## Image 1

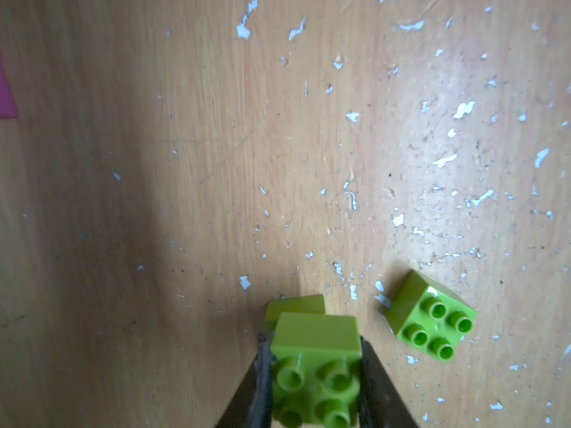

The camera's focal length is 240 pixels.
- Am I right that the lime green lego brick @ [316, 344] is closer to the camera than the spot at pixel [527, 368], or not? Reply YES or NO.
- YES
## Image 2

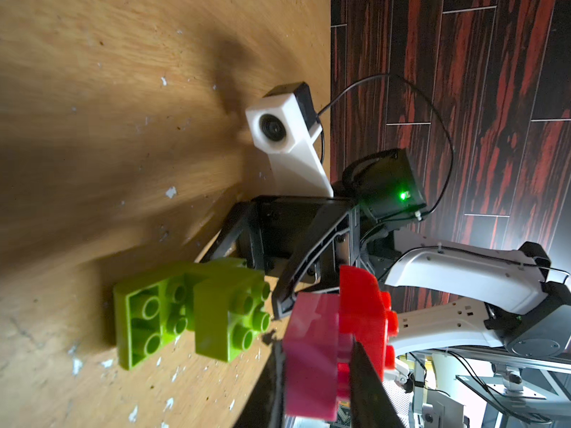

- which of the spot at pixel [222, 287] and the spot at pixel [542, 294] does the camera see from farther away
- The spot at pixel [542, 294] is deeper.
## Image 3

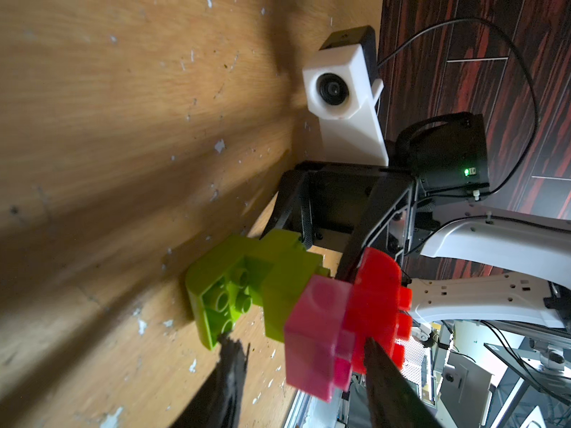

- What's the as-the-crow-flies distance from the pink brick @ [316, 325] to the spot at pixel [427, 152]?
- About 0.182 m.
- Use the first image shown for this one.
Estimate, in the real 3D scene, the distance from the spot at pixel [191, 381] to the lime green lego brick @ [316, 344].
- They're about 0.113 m apart.
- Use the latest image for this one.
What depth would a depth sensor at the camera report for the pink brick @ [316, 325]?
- Close to 0.089 m.
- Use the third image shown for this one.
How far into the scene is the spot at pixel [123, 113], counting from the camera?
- Somewhere near 0.085 m.
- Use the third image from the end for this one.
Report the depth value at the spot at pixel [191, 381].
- 0.151 m.
